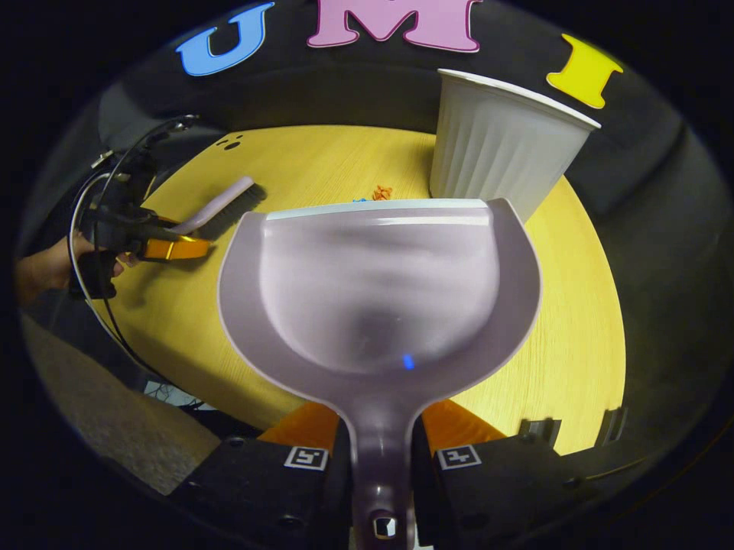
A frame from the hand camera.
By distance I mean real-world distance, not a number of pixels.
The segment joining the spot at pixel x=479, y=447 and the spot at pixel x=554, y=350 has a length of 25.9 cm.
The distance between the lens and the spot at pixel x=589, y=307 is 25.4 cm.
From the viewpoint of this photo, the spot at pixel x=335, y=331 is 16.5 cm away.
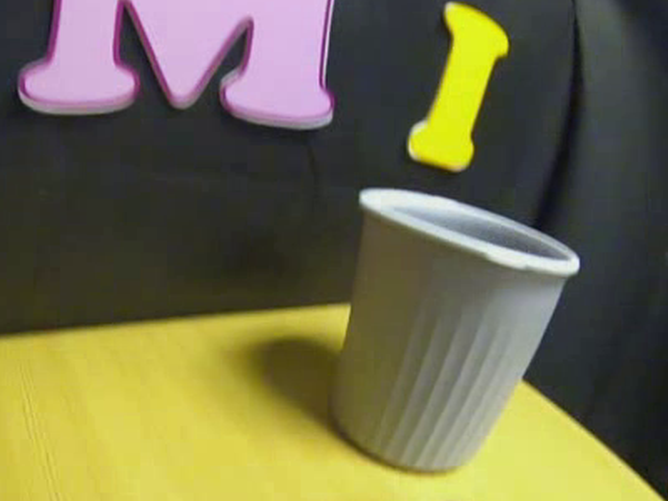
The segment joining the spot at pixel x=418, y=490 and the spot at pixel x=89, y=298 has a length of 41.0 cm.
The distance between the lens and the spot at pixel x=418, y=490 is 48.9 cm.
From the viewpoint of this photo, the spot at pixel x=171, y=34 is 42.9 cm away.
